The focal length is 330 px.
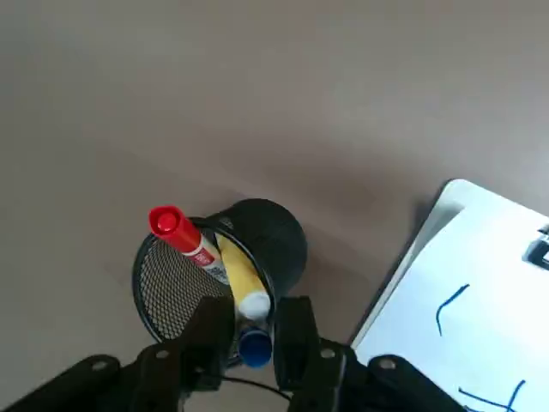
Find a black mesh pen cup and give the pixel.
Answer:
(270,245)

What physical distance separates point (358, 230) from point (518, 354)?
0.450ft

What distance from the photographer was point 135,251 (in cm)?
31.4

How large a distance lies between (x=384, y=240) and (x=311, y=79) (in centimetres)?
12.9

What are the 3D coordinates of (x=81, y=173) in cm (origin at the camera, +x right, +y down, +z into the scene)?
(-18.8, -3.5, 31.8)

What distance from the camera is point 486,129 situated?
21.2 cm

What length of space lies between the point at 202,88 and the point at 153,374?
0.750 feet

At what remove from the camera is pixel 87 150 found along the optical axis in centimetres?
31.1

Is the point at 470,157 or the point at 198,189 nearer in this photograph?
the point at 470,157

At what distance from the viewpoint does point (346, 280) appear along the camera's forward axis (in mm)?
258

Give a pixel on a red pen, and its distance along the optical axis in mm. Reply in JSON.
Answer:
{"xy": [182, 236], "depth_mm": 153}

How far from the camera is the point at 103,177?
1.021 ft

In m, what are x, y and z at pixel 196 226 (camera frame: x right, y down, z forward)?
(-0.043, 0.009, 0.176)

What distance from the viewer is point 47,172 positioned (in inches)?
13.03

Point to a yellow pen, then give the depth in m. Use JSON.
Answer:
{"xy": [241, 276], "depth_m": 0.170}

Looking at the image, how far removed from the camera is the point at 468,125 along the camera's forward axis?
8.47 inches

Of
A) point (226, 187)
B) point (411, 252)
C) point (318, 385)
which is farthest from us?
point (226, 187)

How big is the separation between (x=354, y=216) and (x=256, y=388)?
18.3cm

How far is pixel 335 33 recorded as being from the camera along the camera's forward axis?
0.230 meters

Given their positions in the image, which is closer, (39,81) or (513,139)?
(513,139)

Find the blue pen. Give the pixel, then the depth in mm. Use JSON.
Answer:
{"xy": [255, 346], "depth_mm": 137}
